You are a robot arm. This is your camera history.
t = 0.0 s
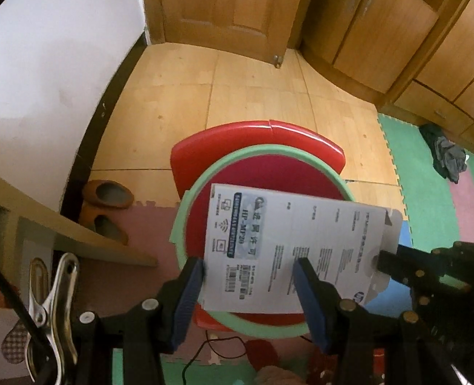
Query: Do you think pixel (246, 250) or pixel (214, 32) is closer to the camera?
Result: Pixel (246, 250) is nearer.
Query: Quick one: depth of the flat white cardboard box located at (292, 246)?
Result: About 4.8in from the camera.
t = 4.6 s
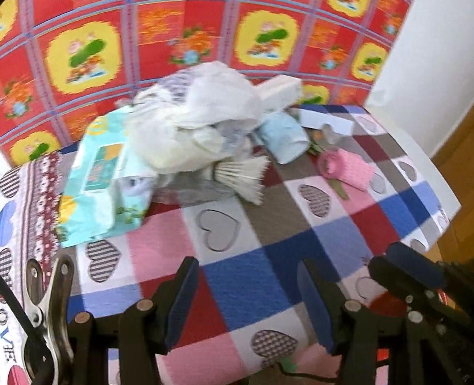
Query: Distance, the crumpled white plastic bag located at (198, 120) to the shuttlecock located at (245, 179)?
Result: The distance is about 3.3in.
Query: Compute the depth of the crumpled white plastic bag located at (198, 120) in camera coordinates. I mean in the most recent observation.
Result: 9.0in or so.
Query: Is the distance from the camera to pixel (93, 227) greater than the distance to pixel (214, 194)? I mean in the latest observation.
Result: No
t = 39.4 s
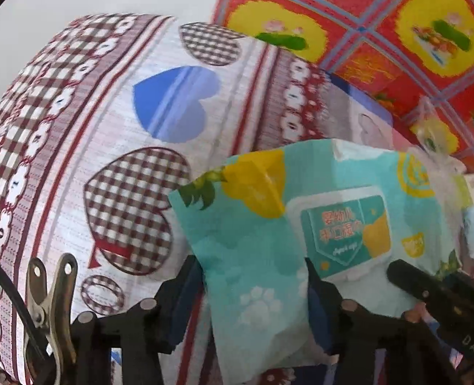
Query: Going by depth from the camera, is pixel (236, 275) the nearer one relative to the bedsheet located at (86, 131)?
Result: Yes
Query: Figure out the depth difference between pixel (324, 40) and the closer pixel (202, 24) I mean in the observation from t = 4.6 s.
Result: Pixel (324, 40) is farther by 3.1in.
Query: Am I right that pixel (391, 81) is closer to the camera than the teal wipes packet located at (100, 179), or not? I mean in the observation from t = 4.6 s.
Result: No
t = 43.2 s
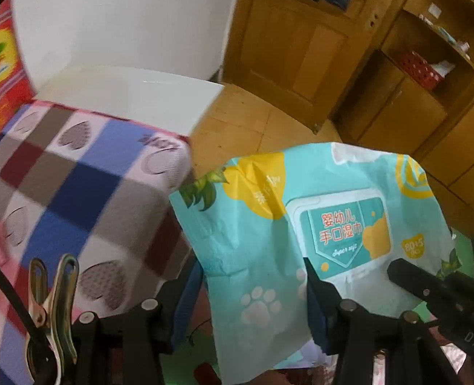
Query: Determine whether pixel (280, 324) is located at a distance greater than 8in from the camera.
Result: No
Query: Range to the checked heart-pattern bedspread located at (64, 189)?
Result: Close to 8.0in.
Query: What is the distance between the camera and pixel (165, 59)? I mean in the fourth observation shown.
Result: Its depth is about 31.2in.
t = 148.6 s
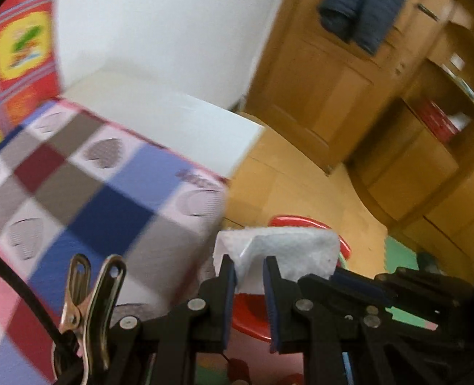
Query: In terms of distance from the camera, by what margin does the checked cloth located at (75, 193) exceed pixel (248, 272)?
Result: The checked cloth located at (75, 193) is farther by 3.1in.
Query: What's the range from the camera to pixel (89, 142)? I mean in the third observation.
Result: Around 5.3in.
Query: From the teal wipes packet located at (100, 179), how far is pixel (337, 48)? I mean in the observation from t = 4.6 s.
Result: Roughly 19.2in.
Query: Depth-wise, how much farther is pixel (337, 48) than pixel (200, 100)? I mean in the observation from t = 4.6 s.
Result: Just about 4.9in.
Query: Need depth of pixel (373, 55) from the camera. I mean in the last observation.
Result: Close to 32.7in.
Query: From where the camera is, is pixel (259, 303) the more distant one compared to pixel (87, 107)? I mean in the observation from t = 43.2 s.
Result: No
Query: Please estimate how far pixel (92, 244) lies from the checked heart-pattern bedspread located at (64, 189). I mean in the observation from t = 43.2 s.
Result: Looks like 3.3in.
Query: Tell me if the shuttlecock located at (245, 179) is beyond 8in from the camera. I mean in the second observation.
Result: Yes
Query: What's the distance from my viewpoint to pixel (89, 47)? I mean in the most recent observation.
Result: Somewhere near 12.3in.
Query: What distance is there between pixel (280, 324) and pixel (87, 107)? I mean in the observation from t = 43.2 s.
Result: I'd say 14.8in.
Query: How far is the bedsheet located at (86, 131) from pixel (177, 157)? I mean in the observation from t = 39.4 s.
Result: Best guess: 3.0in.
